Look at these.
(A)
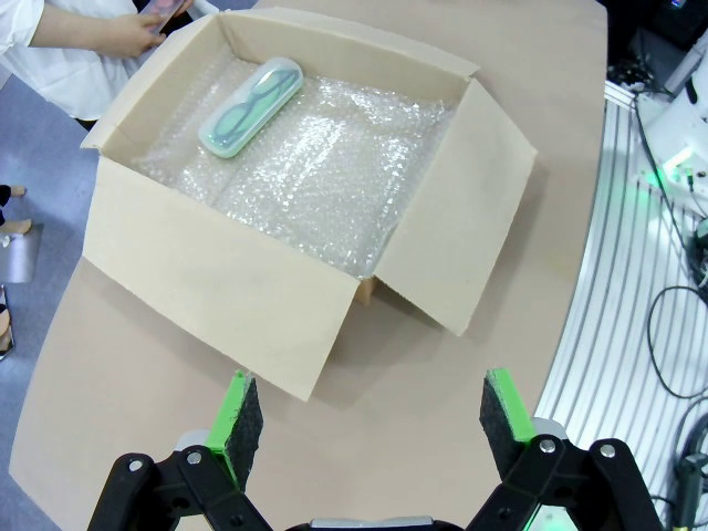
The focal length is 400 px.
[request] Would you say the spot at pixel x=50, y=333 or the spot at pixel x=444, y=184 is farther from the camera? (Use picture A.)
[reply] spot at pixel x=50, y=333
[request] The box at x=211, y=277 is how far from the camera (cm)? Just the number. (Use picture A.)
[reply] 36.6
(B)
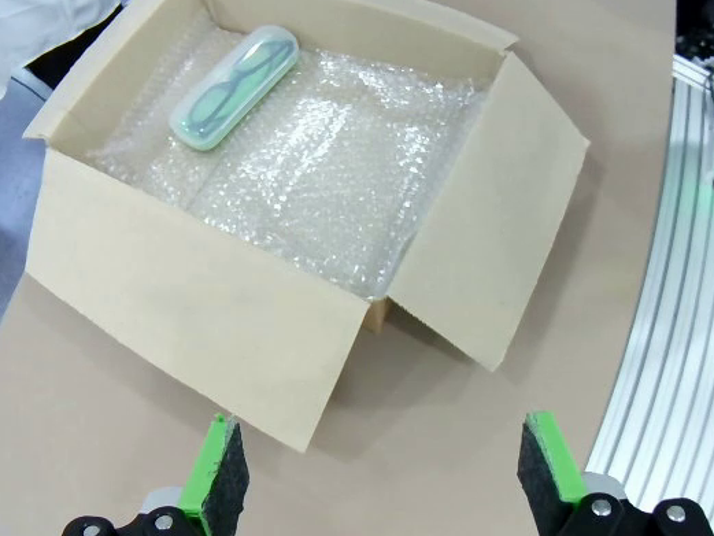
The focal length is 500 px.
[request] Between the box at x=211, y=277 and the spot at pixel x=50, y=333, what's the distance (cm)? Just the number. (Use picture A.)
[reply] 30.0
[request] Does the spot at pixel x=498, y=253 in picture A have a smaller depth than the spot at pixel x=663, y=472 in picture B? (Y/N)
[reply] Y
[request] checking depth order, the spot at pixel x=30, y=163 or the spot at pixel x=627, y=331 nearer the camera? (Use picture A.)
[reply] spot at pixel x=627, y=331
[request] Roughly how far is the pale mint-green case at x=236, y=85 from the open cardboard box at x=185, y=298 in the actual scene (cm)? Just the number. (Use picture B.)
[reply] 23.6
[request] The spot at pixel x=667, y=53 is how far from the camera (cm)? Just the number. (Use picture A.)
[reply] 147.6
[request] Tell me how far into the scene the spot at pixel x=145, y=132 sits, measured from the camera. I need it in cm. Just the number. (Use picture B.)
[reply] 49.3
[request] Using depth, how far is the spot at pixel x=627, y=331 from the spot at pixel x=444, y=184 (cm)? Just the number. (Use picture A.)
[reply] 43.6
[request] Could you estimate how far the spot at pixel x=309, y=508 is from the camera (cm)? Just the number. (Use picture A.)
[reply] 37.0
